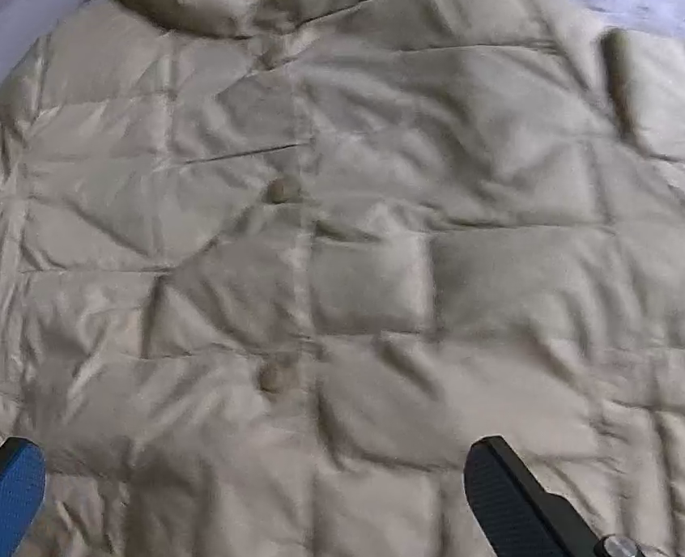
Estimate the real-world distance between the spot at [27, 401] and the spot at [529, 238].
10.8 inches

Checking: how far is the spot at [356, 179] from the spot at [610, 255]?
5.4 inches

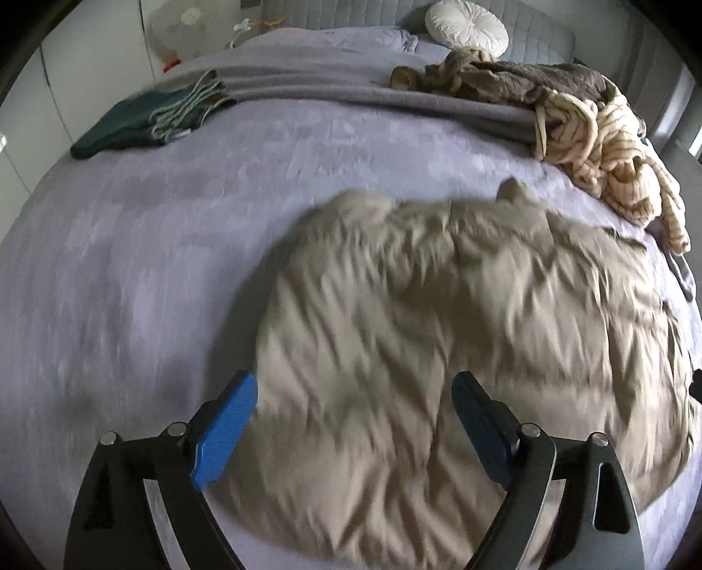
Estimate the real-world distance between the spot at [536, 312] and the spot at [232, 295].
8.3 inches

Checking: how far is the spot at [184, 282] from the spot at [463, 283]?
8.4 inches

